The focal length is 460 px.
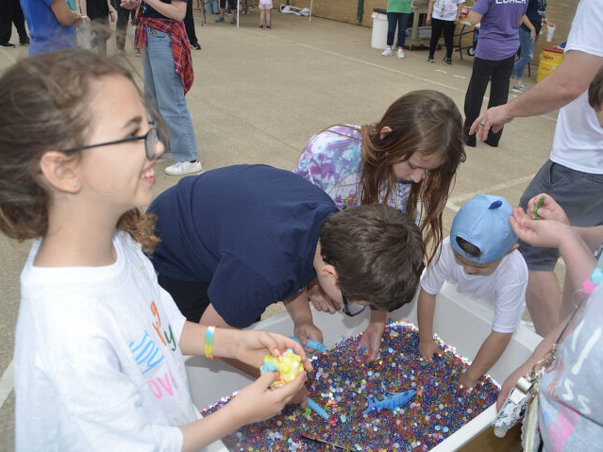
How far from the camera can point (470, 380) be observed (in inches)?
70.8

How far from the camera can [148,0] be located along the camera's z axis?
290 centimetres

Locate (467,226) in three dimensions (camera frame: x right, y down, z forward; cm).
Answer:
(55, 0, 149)

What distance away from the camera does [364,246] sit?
1.20m

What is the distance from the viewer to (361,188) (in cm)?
179

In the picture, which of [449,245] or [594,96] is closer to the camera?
[594,96]

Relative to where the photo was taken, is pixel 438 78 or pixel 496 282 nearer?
pixel 496 282

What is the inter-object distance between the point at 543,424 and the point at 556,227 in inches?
20.9

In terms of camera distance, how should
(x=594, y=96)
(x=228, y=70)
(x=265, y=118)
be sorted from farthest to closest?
(x=228, y=70) → (x=265, y=118) → (x=594, y=96)

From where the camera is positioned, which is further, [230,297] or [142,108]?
[230,297]

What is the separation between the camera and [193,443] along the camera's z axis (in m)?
0.91

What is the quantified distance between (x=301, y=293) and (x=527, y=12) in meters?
6.26

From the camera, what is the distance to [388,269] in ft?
3.95

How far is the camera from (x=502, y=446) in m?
1.33

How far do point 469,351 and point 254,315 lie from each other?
1.12 metres

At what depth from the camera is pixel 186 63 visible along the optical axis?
3.23 m

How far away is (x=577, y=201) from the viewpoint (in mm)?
1784

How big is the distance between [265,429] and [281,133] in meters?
3.20

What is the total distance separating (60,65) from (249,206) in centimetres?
60

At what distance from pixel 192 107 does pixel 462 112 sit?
3072 millimetres

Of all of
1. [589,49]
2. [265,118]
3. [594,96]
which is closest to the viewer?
[594,96]

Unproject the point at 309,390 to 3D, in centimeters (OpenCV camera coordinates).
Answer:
(3, 65, 182)

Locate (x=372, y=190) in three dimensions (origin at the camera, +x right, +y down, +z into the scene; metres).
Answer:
(0.27, -0.14, 1.73)
